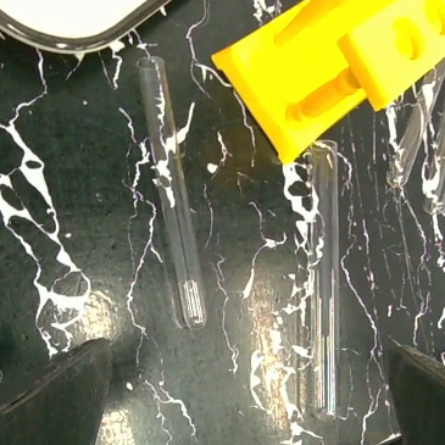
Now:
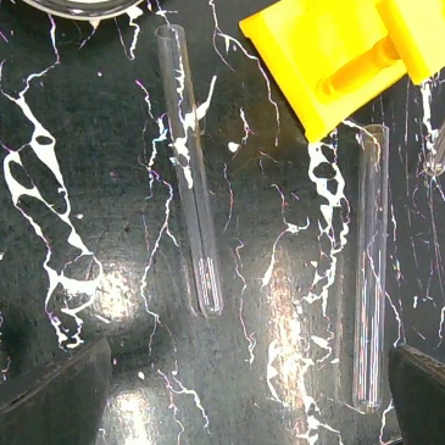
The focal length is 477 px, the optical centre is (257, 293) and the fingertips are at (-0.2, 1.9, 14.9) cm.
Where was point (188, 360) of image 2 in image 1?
[174, 370]
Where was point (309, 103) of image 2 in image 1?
[281, 126]
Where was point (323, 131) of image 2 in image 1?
[295, 152]
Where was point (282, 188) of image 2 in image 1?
[259, 206]
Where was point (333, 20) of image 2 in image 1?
[300, 51]
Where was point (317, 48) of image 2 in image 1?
[285, 77]
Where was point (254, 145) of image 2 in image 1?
[231, 166]
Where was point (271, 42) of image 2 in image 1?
[243, 71]
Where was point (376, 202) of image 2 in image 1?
[349, 218]
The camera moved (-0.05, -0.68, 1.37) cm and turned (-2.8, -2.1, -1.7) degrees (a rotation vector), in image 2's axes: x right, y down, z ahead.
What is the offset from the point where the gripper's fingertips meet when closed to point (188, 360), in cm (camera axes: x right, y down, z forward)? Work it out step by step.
Match in image 1: (174, 370)
Lens distortion: small
Corrected for the turn = (174, 370) rotated by (2.8, 2.1, 1.7) degrees = (191, 344)
Parallax in y = 344 - 360 = -16 px
Pixels from centre = 344 - 293 = 51 px
Depth = (focal length * move down - pixels from centre * move ahead) / parallax = (477 * (-0.68) - 51 * 1.37) / (-16) = (-324.36 - 69.87) / (-16) = -394.23 / (-16) = 24.6 cm
Right of the camera = (x - centre x) * depth / focal length = (188 - 257) * 24.6 / 477 = -3.6 cm
Down from the camera = (y - centre y) * depth / focal length = (360 - 293) * 24.6 / 477 = 3.5 cm
Offset = (right, down, depth) - fingertips = (-3.6, 3.5, 24.6) - (-0.2, 1.9, 14.9) = (-3.4, 1.6, 9.7) cm
Between the fingers? no
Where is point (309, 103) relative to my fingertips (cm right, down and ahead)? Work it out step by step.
Match in image 1: (281, 126)
Lens distortion: small
Corrected for the turn = (281, 126) rotated by (2.8, 2.1, 1.7) degrees = (305, 100)
Parallax in x = 305 - 309 = -4 px, too small to triangulate
Depth by eye ~ 27.0 cm
Right of the camera ~ 2.9 cm
Down from the camera ~ -10.9 cm
Offset = (right, down, depth) - fingertips = (2.9, -10.9, 27.0) - (-0.2, 1.9, 14.9) = (3.1, -12.8, 12.1) cm
Between the fingers? no
